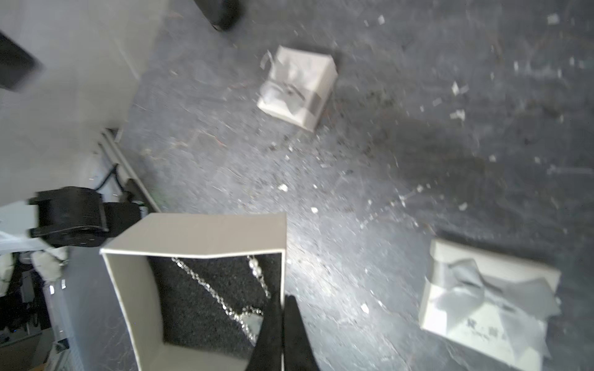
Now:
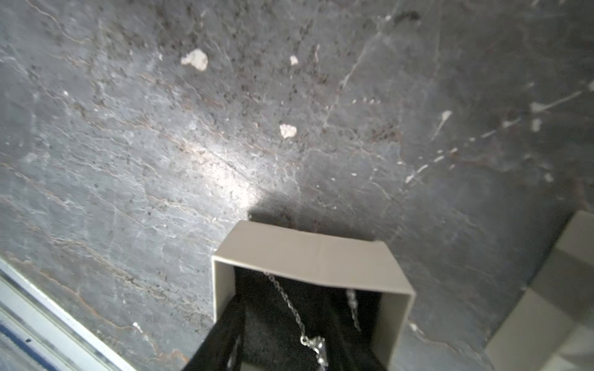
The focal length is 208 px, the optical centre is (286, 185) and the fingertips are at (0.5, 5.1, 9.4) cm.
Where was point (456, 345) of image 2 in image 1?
[404, 315]
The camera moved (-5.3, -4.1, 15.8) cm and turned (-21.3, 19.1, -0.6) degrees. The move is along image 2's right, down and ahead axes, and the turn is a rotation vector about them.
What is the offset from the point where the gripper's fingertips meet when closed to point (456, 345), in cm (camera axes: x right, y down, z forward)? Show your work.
Same point in image 1: (404, 315)
Lens distortion: small
Without the rotation = (404, 315) rotated by (21.3, -19.1, 0.6) degrees = (314, 217)
Disparity in x = 314 − 456 = -142 px
Pixels from centre = 314 − 286 = 28 px
Depth = (focal length × move right − pixels from centre × move ahead) ÷ disparity = (208 × (-5.3) − 28 × 15.8) ÷ (-142) = (-1102.4 − 442.4) ÷ (-142) = -1544.8 ÷ (-142) = 10.9 cm
Right of the camera ≈ 9.0 cm
Down from the camera ≈ 7.8 cm
From the fingertips = (right, down, depth) − fingertips = (9.0, 7.8, 10.9) − (0.5, 5.1, 9.4) = (8.5, 2.7, 1.5) cm
Between the fingers? no
